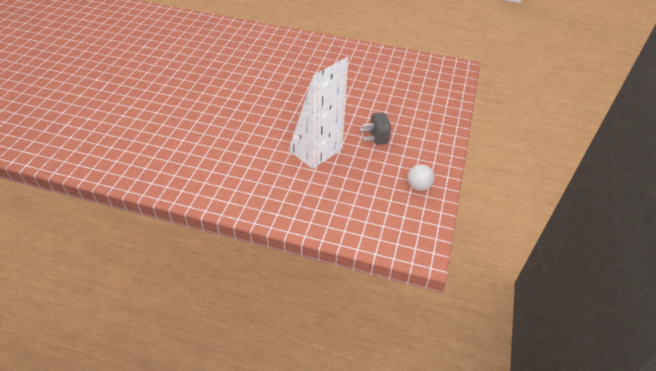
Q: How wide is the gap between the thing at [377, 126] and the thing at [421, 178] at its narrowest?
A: 79 millimetres
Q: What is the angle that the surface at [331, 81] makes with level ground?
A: 90°
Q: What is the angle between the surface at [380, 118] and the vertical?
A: 89°
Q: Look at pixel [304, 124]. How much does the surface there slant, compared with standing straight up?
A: 0°
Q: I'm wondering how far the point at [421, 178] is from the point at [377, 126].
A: 124 millimetres
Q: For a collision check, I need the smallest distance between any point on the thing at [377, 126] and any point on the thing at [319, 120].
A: 36 millimetres
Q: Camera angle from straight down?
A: 43°
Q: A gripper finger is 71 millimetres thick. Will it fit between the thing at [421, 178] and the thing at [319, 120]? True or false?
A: True
